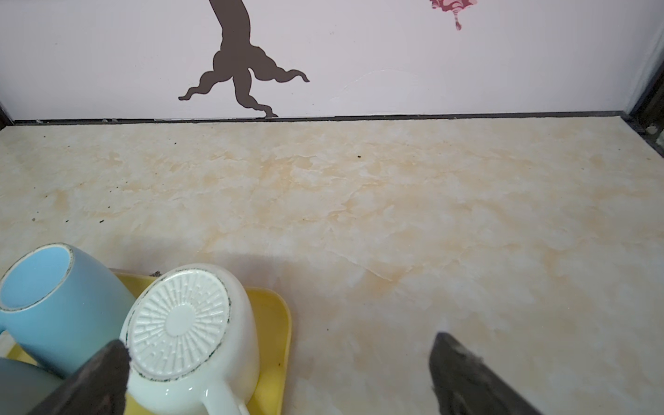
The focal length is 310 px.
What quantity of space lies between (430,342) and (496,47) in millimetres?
412

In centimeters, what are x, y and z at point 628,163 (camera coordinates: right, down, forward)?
(34.4, -5.3, 43.8)

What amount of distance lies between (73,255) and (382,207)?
0.316m

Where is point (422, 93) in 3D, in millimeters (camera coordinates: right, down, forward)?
(145, -178, 535)

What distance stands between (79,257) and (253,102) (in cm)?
40.2

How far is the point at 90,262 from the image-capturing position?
23.3 cm

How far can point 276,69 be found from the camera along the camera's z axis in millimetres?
519

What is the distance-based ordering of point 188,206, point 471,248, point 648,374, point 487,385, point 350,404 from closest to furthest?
point 487,385
point 350,404
point 648,374
point 471,248
point 188,206

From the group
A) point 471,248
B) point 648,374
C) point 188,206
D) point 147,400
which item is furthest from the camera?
point 188,206

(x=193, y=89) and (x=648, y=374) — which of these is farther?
(x=193, y=89)

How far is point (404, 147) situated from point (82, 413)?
45.0cm

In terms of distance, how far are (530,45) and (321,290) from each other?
1.466 ft

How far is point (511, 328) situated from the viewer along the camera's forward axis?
0.307 meters

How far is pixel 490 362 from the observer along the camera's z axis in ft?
0.950

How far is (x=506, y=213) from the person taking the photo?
0.389m

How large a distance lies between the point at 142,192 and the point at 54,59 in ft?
1.219

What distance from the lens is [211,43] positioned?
0.492m

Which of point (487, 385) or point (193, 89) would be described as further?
point (193, 89)

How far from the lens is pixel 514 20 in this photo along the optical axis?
0.468 meters

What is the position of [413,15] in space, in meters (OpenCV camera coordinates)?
(0.117, -0.267, 0.466)

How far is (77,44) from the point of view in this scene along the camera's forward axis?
0.488 metres

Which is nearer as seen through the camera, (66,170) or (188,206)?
(188,206)

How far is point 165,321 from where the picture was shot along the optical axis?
0.690 feet
